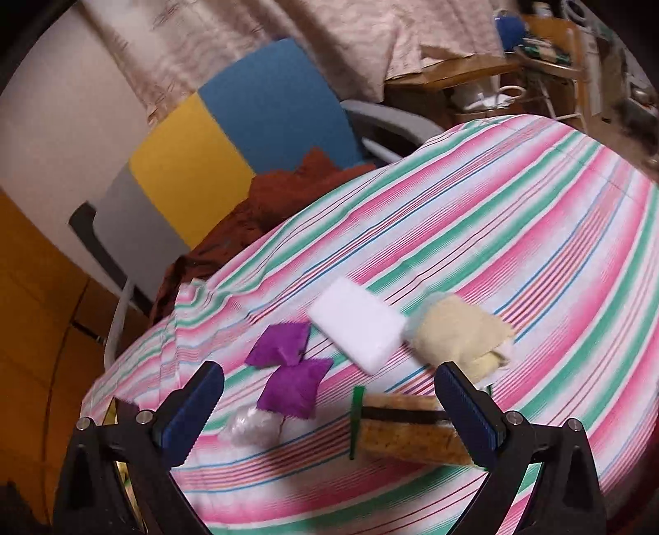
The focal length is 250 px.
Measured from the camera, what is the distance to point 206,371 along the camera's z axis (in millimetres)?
94

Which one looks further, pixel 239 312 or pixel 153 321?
pixel 153 321

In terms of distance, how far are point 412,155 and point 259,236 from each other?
0.42m

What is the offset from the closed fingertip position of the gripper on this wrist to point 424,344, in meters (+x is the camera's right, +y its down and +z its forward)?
(0.067, 0.003, 0.038)

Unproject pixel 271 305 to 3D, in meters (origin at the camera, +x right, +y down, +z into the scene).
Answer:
(-0.070, 0.021, 0.306)

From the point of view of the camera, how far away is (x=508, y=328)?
140mm

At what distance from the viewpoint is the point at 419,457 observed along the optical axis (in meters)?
0.14

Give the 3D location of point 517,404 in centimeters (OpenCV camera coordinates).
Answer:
(13.9, 8.6, 13.2)

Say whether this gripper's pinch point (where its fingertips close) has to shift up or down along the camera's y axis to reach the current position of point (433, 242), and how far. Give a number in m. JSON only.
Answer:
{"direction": "up", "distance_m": 0.084}

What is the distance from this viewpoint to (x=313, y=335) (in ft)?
0.84

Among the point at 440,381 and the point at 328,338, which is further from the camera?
the point at 328,338

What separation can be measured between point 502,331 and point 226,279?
36.9 centimetres

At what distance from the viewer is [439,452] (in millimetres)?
130

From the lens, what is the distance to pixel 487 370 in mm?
139

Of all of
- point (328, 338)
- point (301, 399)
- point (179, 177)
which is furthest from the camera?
point (179, 177)

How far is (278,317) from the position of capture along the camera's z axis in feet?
0.95

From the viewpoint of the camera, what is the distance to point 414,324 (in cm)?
18.0

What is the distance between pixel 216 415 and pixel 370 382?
18.9 centimetres

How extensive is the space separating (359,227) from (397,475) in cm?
27.1

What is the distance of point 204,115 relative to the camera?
2.055ft

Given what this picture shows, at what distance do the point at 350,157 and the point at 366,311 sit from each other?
0.74 m

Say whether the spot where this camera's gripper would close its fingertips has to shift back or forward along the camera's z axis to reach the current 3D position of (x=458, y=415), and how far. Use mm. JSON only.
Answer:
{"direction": "back", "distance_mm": 48}

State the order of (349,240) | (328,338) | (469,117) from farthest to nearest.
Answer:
(469,117) → (349,240) → (328,338)

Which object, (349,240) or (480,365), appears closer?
(480,365)

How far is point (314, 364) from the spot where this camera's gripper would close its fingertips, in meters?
0.10

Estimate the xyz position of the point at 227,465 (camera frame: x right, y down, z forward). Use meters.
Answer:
(-0.107, 0.190, 0.206)

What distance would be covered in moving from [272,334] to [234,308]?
0.392 ft
